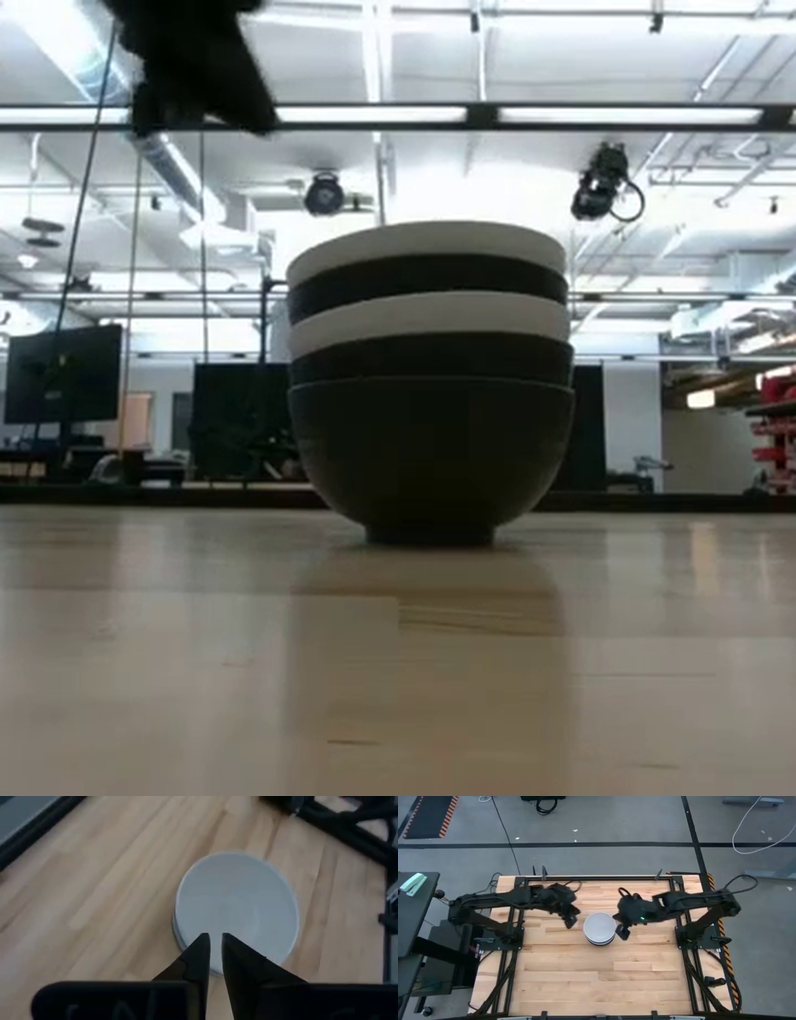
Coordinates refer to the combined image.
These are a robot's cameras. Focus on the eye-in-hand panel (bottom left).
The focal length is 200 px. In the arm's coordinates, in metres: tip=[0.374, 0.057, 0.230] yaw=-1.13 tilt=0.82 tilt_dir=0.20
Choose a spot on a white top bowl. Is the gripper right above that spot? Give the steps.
White top bowl: at (236, 908)
Where the gripper would land: (171, 984)
Error right in the picture ≈ 0.069 m
Error up in the picture ≈ 0.087 m
Picture right, in the arm's axes = (cos(yaw), sin(yaw)) = (cos(-1.13), sin(-1.13)) = (0.427, -0.904)
Picture up, in the arm's axes = (-sin(yaw), cos(yaw)) = (0.904, 0.427)
Move = error right * picture right + error up * picture up = 0.069 * (0.427, -0.904) + 0.087 * (0.904, 0.427) = (0.108, -0.025) m
Target = tip + move = (0.374, 0.057) + (0.108, -0.025) = (0.482, 0.032) m
Distance to move = sqrt(0.108^2 + (-0.025)^2) = 0.111 m
Lined up (within 0.02 m)? 0.111 >= 0.02, so no
